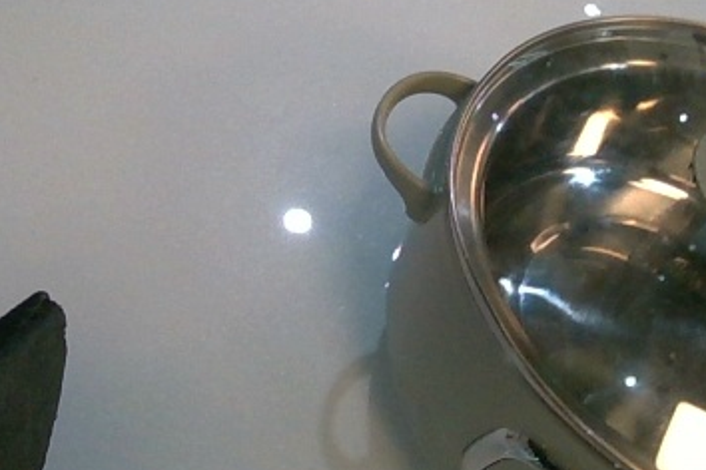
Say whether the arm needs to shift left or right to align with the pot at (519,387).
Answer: Right.
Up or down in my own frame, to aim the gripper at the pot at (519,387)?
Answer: Down.
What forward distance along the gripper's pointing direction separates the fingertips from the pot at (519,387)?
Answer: Approximately 11.4 cm.
